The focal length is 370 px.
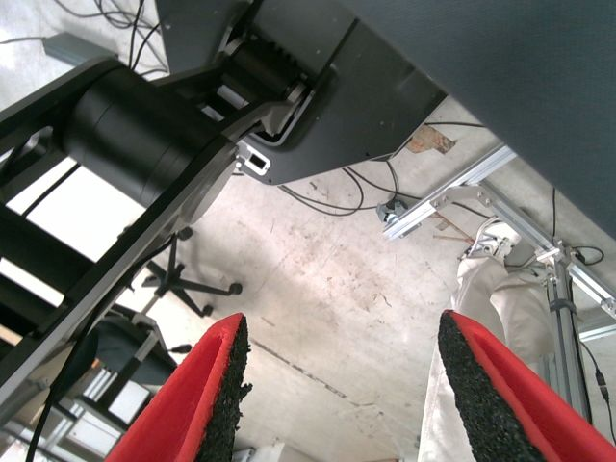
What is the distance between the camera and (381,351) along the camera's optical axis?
2.098 metres

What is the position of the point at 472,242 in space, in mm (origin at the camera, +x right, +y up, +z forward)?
(586, -17, 1335)

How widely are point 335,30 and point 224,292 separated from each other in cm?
168.5

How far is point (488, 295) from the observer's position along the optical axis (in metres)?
1.057

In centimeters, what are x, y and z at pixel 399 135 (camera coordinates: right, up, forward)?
(19.1, 21.7, 78.7)

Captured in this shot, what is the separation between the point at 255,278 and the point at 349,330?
59.5cm

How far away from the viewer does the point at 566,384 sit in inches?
30.90

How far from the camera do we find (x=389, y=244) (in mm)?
1506

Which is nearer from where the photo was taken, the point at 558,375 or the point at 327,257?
the point at 558,375

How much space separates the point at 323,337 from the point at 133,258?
1.987m

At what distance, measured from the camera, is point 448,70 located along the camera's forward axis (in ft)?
0.377

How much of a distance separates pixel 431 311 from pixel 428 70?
1.718 metres

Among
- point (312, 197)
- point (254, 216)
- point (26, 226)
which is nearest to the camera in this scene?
point (26, 226)

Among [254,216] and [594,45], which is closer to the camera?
[594,45]

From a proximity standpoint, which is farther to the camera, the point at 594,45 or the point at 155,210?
the point at 155,210

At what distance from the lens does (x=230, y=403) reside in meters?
0.075

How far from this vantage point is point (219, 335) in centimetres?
8.3

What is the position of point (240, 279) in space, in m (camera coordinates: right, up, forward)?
(-0.394, -0.239, 2.107)

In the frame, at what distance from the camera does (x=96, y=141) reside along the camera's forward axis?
377 millimetres

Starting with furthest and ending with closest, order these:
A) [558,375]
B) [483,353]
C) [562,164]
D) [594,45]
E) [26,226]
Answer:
[558,375]
[26,226]
[562,164]
[594,45]
[483,353]

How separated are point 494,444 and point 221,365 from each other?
0.175 ft

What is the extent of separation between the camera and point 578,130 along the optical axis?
11.3 cm

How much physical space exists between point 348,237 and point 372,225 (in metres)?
0.131
